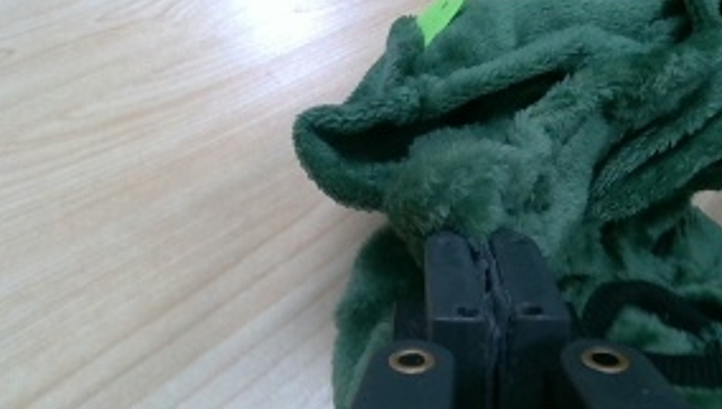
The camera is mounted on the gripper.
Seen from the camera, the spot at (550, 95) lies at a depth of 143 mm.
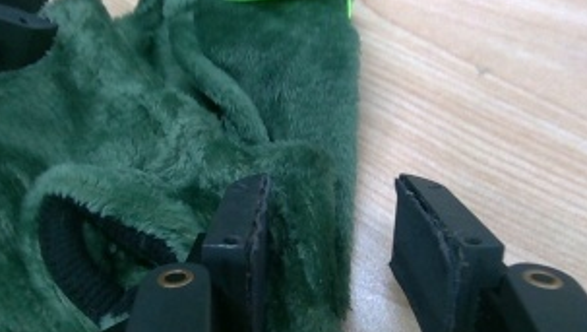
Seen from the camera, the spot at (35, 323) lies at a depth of 90 mm.
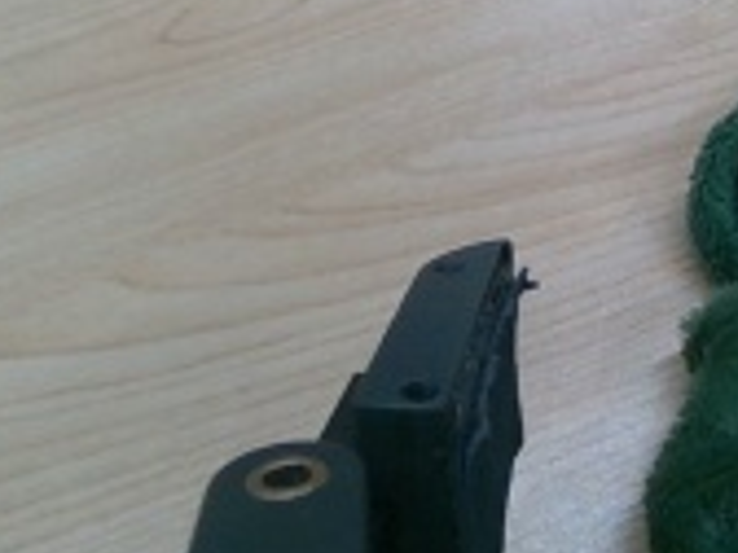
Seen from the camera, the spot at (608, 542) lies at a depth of 150 mm.
